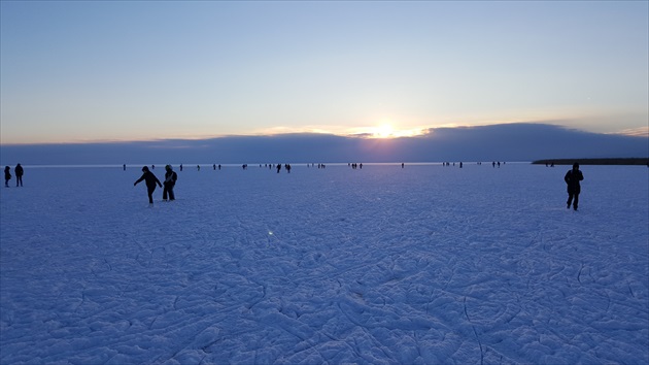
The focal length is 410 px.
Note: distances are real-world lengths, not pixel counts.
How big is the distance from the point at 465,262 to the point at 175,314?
5.50 m

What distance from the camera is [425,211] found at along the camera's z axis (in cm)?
1573

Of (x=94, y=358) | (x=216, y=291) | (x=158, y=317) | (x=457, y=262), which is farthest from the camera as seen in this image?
(x=457, y=262)

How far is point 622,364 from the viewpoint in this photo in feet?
14.5

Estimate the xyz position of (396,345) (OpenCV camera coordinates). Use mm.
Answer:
(840, 1916, 4805)

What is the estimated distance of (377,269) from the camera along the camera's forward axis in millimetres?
7836

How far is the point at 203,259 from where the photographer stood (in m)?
8.73

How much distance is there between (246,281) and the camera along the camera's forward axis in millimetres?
7180

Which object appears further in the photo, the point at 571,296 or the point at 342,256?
the point at 342,256

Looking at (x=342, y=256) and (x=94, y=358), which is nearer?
(x=94, y=358)

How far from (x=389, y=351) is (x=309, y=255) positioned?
4.44m

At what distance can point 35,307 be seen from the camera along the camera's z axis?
20.1 ft

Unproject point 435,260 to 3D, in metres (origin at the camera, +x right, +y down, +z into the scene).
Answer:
(2.27, 1.59, 8.39)

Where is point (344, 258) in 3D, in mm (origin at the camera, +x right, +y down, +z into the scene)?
(427, 1611, 8711)

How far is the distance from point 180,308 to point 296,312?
1715 millimetres

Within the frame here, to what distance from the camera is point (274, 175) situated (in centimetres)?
5734

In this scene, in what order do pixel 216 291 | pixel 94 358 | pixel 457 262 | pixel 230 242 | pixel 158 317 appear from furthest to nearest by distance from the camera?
pixel 230 242 → pixel 457 262 → pixel 216 291 → pixel 158 317 → pixel 94 358

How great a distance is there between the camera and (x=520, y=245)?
9.58m

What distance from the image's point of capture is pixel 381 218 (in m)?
14.3

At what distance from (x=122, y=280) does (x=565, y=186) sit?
31045 mm

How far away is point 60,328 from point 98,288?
5.31 ft

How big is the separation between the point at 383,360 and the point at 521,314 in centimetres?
237
